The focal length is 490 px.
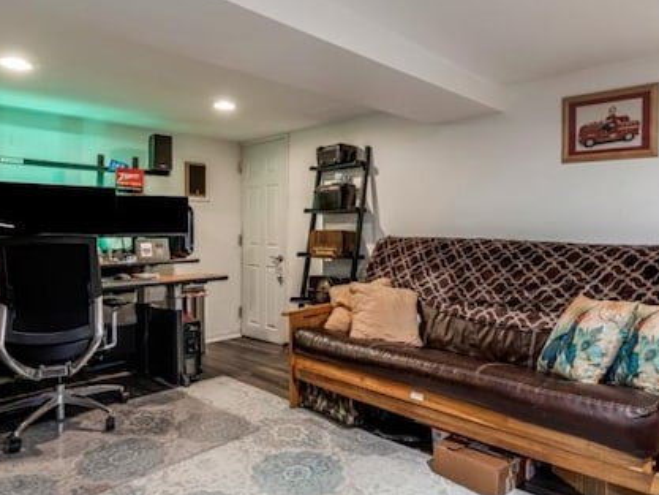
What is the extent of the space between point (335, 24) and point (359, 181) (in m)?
2.22

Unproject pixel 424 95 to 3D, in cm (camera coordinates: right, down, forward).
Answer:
(58, -93, 295)

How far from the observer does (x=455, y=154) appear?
3.64 metres

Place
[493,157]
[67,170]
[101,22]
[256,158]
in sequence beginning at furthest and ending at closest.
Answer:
[256,158], [67,170], [493,157], [101,22]

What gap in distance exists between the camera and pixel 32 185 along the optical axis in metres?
3.74

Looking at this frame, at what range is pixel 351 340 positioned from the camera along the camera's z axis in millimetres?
2981

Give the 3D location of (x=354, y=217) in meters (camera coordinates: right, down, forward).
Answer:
(0.24, -0.27, 4.42)

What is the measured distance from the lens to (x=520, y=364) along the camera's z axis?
2.69 m

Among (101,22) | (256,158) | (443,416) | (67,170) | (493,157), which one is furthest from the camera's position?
(256,158)

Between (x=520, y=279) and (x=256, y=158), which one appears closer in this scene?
(x=520, y=279)

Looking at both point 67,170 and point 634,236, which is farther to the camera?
point 67,170

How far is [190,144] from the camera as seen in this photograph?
5075 mm

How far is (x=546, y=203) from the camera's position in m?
3.14

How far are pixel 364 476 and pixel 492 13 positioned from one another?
7.41 feet

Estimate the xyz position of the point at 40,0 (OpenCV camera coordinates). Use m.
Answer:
(-1.03, -0.88, 1.79)

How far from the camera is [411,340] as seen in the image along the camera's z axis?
3.08 metres

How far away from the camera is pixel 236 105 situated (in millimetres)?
3874

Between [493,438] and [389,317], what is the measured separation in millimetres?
1031

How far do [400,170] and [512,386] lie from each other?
7.34 ft

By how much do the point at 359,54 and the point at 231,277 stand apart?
3.62 meters

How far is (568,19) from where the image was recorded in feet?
7.34

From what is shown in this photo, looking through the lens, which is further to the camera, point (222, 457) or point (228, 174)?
point (228, 174)

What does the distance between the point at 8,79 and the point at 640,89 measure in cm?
390
